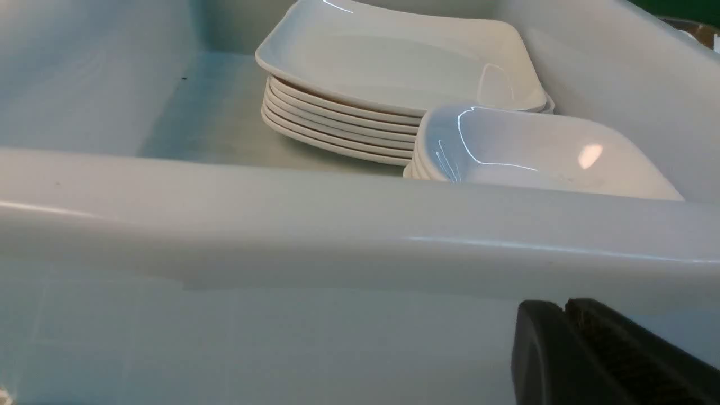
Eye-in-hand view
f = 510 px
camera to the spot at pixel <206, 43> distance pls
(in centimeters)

57.6 cm

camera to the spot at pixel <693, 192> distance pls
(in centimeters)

27.7 cm

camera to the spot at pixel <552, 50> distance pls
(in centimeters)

44.9 cm

